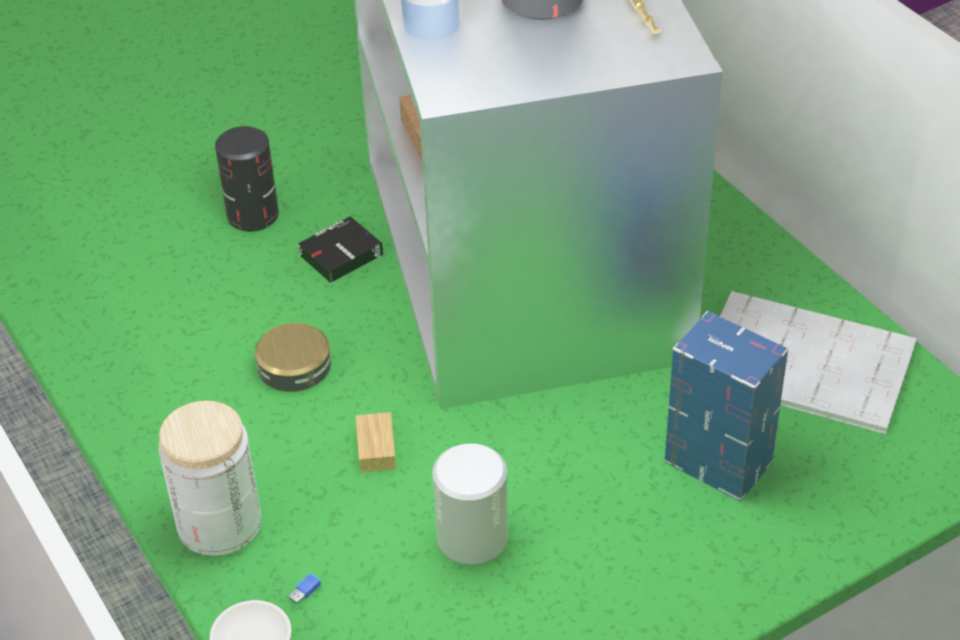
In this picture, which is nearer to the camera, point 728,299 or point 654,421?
point 654,421

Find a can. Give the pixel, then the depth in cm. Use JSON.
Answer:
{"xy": [471, 503], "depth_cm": 165.9}

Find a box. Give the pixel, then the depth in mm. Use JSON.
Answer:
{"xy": [724, 404], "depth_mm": 1705}

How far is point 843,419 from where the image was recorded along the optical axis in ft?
6.100

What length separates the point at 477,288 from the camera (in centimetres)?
177.6

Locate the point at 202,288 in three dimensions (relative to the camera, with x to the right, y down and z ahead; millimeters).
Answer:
(-336, -38, 2043)

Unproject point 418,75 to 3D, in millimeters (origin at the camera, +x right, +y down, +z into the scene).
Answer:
(-61, -241, 1660)

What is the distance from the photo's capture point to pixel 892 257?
6.599 ft

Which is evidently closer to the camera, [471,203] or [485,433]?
[471,203]

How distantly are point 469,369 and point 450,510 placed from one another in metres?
0.227

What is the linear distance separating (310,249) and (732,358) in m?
0.602

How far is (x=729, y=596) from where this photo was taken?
169.4cm

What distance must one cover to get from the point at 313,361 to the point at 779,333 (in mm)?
537

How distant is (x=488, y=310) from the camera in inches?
70.91

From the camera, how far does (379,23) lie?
6.711 ft

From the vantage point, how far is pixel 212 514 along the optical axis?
169.5 centimetres

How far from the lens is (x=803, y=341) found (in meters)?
1.939

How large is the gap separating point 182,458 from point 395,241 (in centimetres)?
51.7

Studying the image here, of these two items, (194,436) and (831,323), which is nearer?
(194,436)
